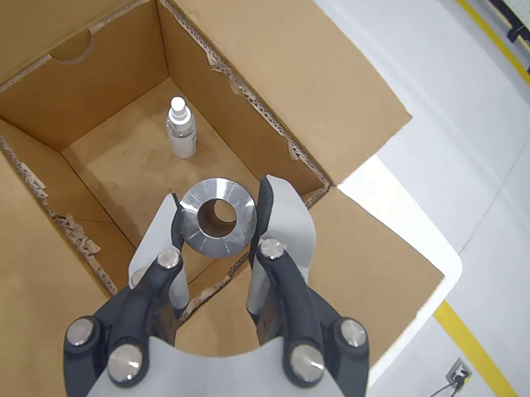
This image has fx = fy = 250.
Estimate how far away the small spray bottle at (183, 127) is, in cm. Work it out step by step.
Physical span ≈ 3.9 cm
Endpoints: (166, 129), (196, 126)
Span in pixels = √((196 − 166)² + (129 − 126)²) = 30 px
Depth = focal length × physical span ÷ span in pixels = 250 × 3.9 ÷ 30 = 32.5 cm
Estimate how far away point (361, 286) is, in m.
0.21
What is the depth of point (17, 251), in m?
0.20
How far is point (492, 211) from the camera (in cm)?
117.5
